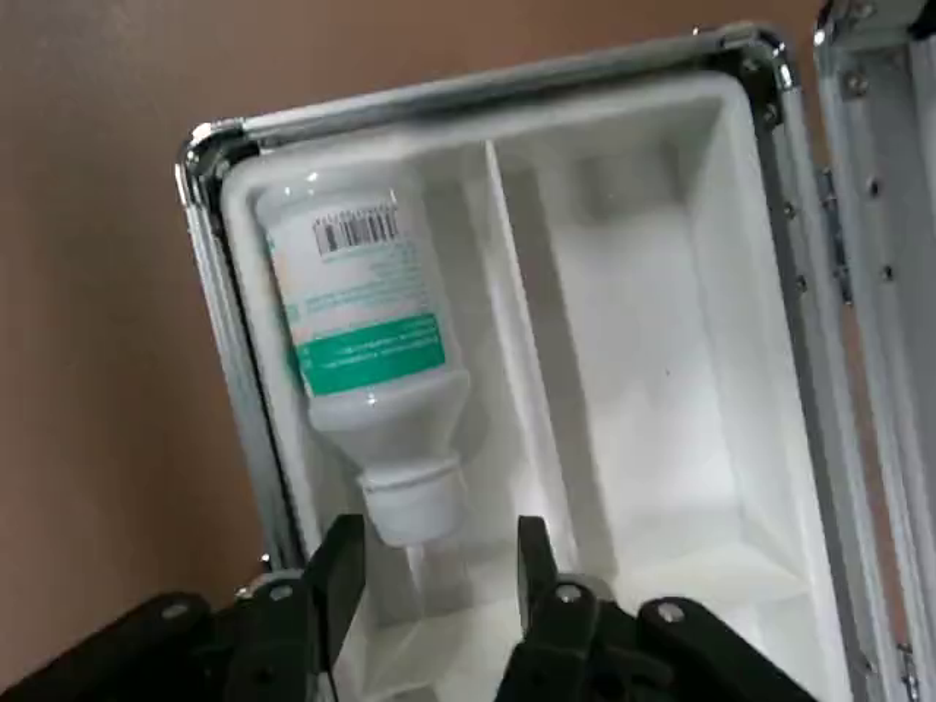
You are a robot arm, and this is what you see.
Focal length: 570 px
If this photo were printed as a transparency, would the kit seen at (644, 293) appear on the left or right when viewed face-down? Answer: Left
To push the kit seen at (644, 293) closer to the hydrogen peroxide seen at (366, 329), which way in the camera image should the gripper shove it, left or right? Answer: Left
